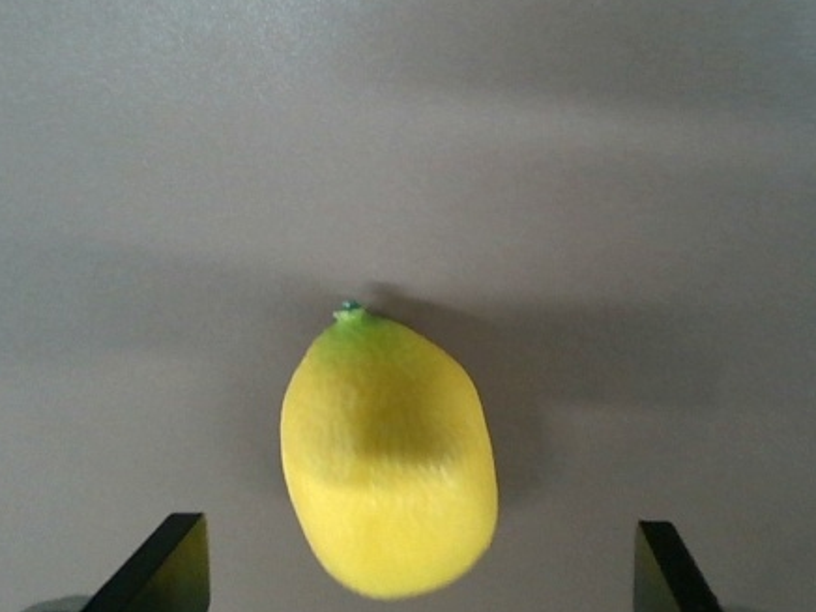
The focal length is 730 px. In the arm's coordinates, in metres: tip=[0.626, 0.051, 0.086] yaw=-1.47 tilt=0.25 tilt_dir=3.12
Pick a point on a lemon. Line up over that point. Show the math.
Lemon: pixel (390, 468)
Where the gripper would land: (433, 468)
Error right in the image: about -0.012 m
Error up in the image: about 0.001 m
Image right, in the arm's axes = (cos(yaw), sin(yaw)) = (cos(-1.47), sin(-1.47)) = (0.101, -0.995)
Image up, in the arm's axes = (-sin(yaw), cos(yaw)) = (0.995, 0.101)
Move = error right * image right + error up * image up = -0.012 * (0.101, -0.995) + 0.001 * (0.995, 0.101) = (0.000, 0.012) m
Goal = tip + move = (0.626, 0.051) + (0.000, 0.012) = (0.626, 0.063) m
Length of the move = sqrt(0.000^2 + 0.012^2) = 0.012 m
Already lined up (within 0.02 m)? 0.012 < 0.02, so yes
